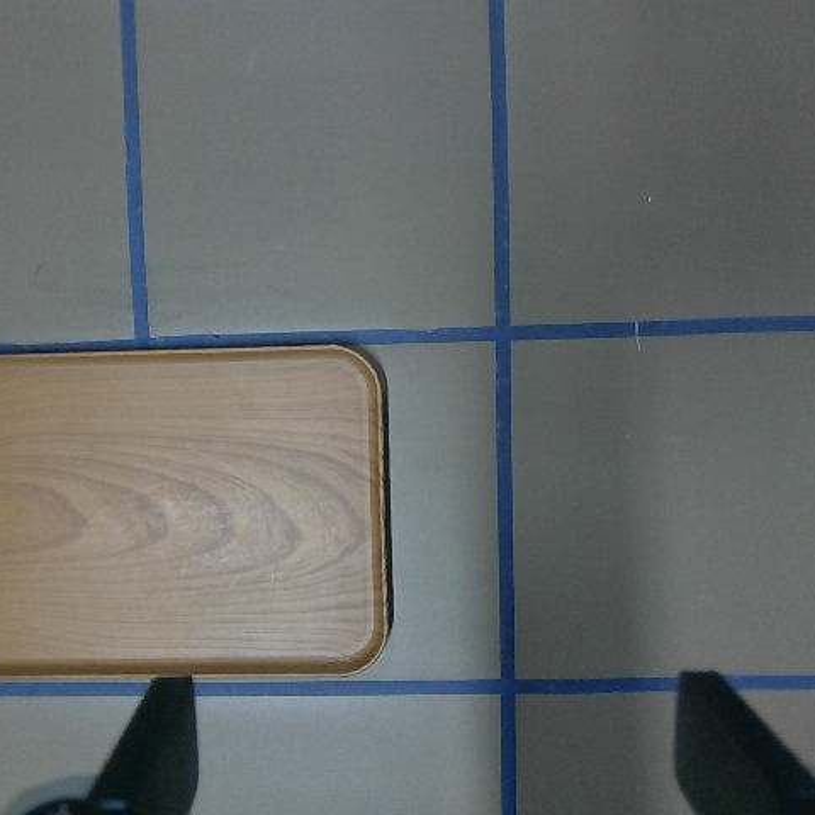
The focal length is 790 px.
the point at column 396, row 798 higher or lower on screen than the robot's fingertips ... lower
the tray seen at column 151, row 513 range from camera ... 21.2 inches
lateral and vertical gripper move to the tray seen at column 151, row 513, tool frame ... 6.4 inches to the left, 2.1 inches down
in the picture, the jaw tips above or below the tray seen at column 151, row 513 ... below
